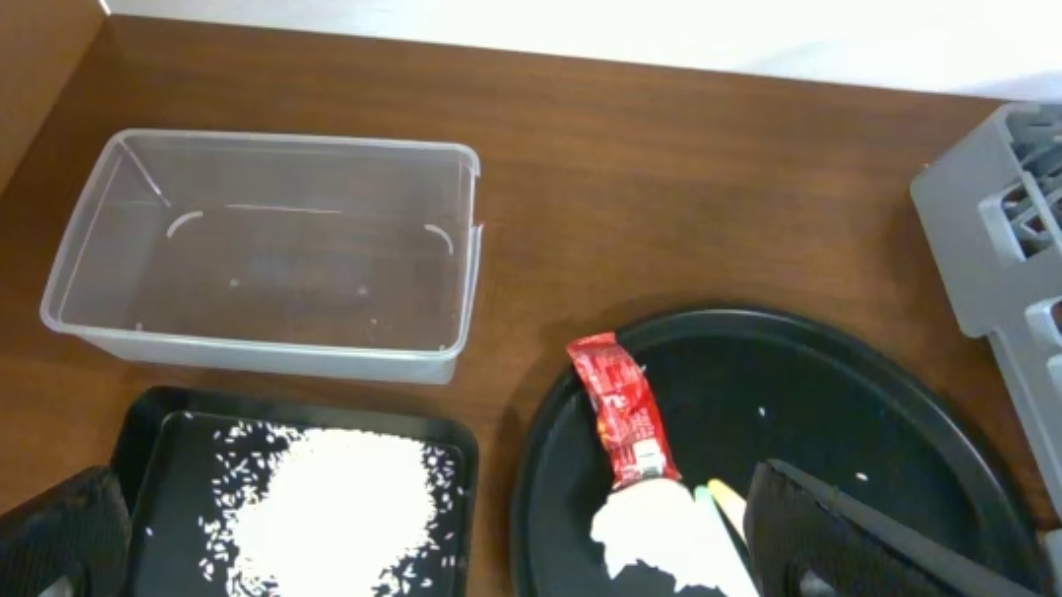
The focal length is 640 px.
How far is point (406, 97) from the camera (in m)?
0.684
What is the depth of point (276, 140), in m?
0.538
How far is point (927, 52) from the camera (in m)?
0.621
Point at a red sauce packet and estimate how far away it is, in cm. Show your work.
Location: (629, 420)
Edges: (598, 335), (645, 477)
Span in the image = √((645 - 598)² + (477 - 335)²) = 150 px
Actual span ≈ 11.2 cm
Distance = focal length × actual span / span in the image = 640 × 11.2 / 150 = 47.8 cm
